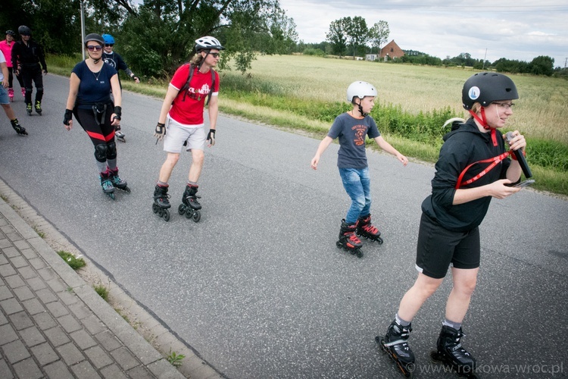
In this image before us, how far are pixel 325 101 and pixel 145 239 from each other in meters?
12.5

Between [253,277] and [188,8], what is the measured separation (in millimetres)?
21737

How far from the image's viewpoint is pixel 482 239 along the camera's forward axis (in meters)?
4.86

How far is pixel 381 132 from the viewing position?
11484 millimetres

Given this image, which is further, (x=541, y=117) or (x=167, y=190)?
(x=541, y=117)

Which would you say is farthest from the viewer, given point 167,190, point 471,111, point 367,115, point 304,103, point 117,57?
point 304,103

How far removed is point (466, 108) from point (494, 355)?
1855 mm

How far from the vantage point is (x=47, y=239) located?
174 inches

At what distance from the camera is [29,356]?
8.80ft

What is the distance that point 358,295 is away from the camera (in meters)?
3.66

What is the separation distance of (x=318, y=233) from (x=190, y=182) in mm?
1745

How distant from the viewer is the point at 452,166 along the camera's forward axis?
2414 millimetres

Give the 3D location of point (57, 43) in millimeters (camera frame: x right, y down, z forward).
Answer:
(-17345, -11185, 30719)

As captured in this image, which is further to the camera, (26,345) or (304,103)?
(304,103)

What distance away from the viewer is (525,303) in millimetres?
3646

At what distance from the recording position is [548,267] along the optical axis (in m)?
4.27

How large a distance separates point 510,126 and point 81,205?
13358mm

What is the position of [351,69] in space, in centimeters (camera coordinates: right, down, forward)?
(967, -1731, 5775)

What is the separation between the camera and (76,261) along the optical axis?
3.93 metres

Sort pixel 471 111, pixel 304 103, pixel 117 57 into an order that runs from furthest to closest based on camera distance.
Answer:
1. pixel 304 103
2. pixel 117 57
3. pixel 471 111

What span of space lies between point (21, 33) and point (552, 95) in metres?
34.7

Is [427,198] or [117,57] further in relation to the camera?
[117,57]

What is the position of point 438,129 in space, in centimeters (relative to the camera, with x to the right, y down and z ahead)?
(438, -171, 1138)
